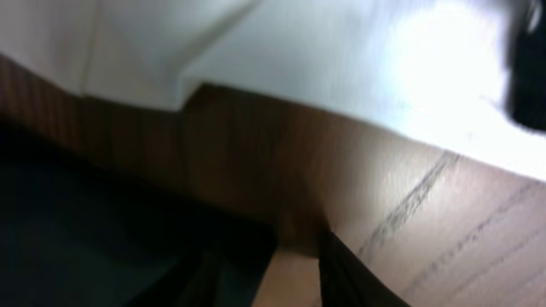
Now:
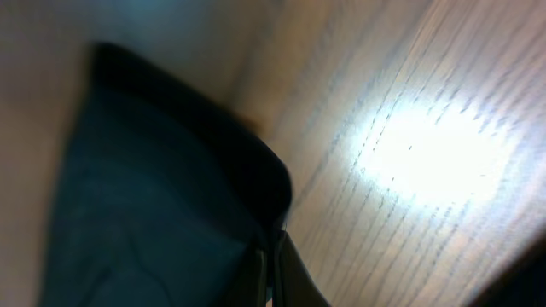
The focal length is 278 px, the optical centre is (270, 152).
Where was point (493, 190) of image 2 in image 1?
out of view
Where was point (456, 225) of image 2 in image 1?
out of view
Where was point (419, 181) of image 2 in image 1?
out of view
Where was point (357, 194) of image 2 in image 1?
out of view
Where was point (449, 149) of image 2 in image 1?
out of view
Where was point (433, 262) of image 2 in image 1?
out of view
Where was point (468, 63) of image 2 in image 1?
out of view
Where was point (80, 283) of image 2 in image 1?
out of view
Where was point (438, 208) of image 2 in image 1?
out of view
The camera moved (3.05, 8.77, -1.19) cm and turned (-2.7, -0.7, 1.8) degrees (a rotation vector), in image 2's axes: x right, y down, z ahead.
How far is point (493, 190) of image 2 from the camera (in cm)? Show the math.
In image 1: out of view, so can't triangulate
Depth by eye ≈ 13.0 cm
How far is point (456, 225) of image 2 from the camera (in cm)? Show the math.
In image 1: out of view, so can't triangulate
Depth by eye ≈ 14.0 cm
